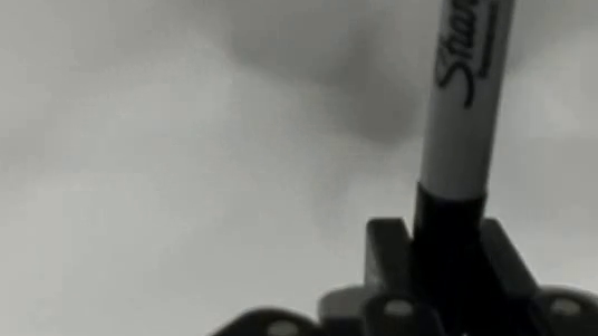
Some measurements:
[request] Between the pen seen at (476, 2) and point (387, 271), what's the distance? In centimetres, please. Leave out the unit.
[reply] 4.9
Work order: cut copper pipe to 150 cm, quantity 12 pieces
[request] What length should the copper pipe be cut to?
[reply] The copper pipe should be cut to 150 cm.
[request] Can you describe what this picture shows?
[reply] A gripper holds a marker upright in front of a blurry, pale grey background.
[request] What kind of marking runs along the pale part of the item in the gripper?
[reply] Dark printed lettering
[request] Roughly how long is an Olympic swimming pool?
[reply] An Olympic swimming pool is 50 metres long.
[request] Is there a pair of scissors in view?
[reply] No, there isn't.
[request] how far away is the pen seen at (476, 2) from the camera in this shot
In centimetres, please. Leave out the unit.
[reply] 13.7
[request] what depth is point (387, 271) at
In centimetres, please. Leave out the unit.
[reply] 14.6
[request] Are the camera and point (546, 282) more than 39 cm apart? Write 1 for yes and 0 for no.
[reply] 0
